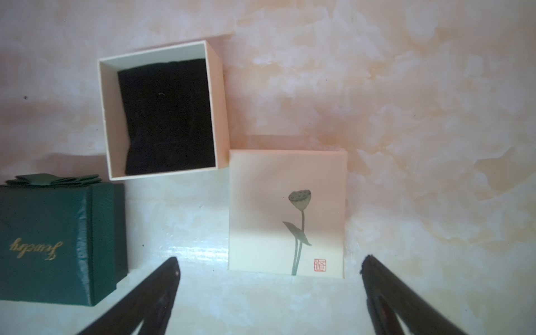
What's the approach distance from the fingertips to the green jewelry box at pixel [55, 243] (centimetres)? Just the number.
3.5
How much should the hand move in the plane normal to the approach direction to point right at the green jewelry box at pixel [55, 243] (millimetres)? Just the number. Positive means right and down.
[-159, 24]
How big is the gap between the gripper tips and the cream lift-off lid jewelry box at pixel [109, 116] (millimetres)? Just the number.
159
